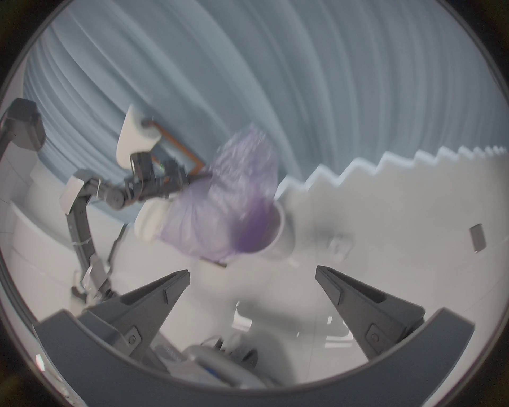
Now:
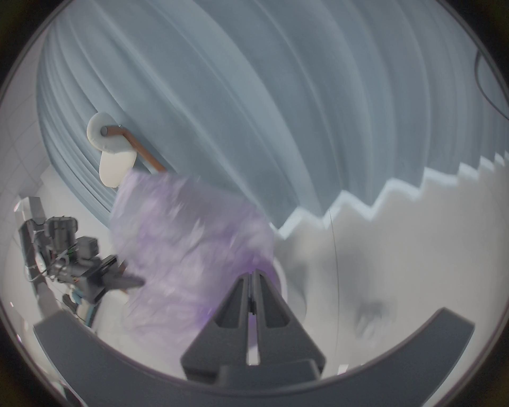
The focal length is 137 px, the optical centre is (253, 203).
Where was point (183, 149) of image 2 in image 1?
[202, 135]
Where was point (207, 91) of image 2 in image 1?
[226, 96]
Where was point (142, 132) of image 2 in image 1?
[169, 122]
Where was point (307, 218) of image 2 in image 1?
[292, 183]
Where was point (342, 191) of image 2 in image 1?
[319, 165]
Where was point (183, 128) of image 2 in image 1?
[202, 119]
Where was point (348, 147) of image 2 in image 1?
[320, 135]
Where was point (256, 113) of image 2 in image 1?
[260, 114]
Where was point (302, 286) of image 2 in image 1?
[291, 228]
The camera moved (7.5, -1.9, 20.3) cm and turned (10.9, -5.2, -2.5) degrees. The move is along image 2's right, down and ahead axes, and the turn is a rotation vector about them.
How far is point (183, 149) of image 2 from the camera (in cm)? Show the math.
Same point in image 1: (202, 135)
Lens distortion: too large to triangulate
Depth: about 41.6 cm
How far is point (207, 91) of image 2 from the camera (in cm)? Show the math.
Same point in image 1: (226, 96)
Lens distortion: too large to triangulate
Depth: about 27.8 cm
